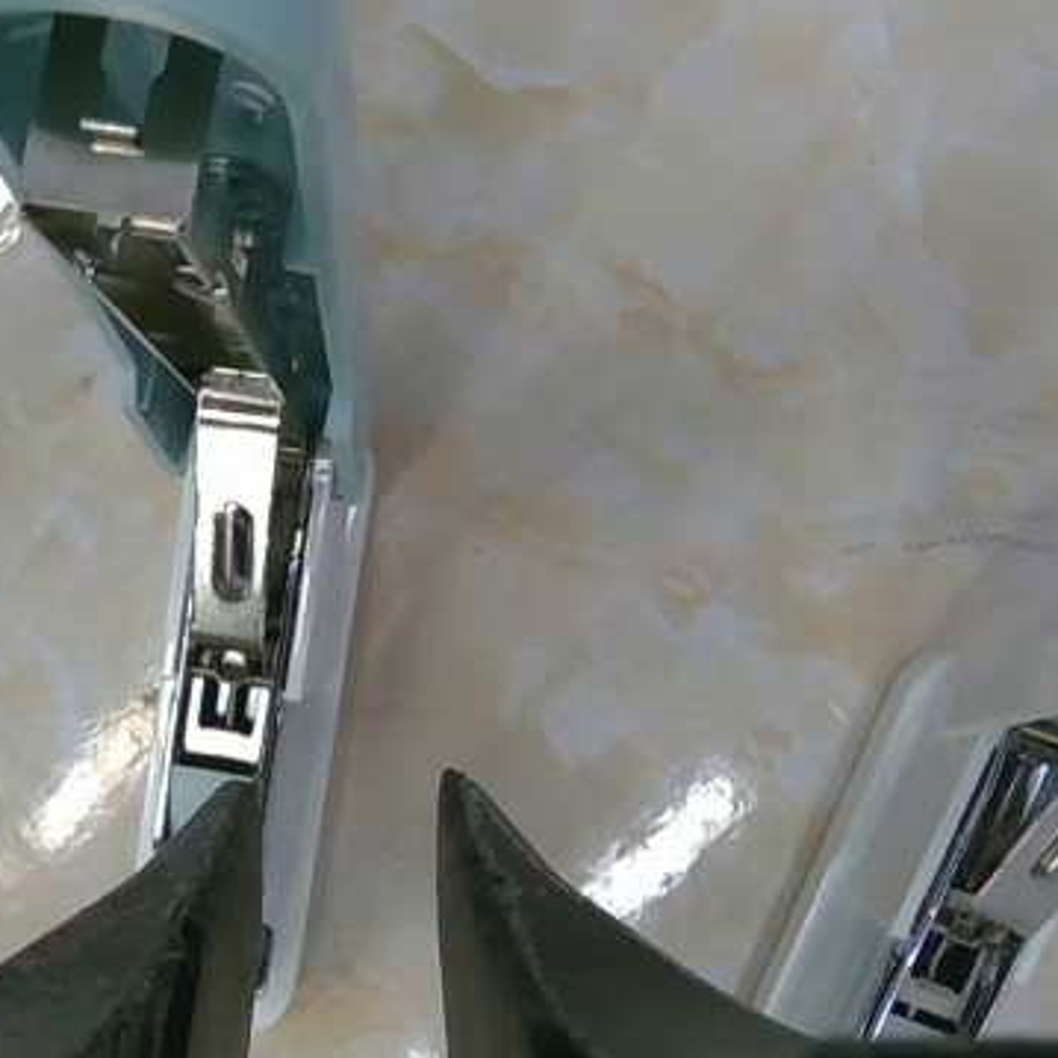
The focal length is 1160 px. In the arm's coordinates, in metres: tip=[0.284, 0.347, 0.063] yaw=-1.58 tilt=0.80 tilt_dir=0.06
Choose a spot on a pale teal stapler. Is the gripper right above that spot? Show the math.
Pale teal stapler: at (148, 78)
Going straight down, the gripper lands at: (371, 744)
Offset right in the picture ~ -0.011 m
Offset up in the picture ~ 0.066 m
Picture right, in the arm's axes = (cos(yaw), sin(yaw)) = (cos(-1.58), sin(-1.58)) = (-0.009, -1.000)
Picture up, in the arm's axes = (-sin(yaw), cos(yaw)) = (1.000, -0.009)
Move = offset right * picture right + offset up * picture up = -0.011 * (-0.009, -1.000) + 0.066 * (1.000, -0.009) = (0.066, 0.010) m
Target = tip + move = (0.284, 0.347) + (0.066, 0.010) = (0.350, 0.357) m
Length of the move = sqrt(0.066**2 + 0.010**2) = 0.067 m
Lined up (within 0.02 m)? 0.067 >= 0.02, so no
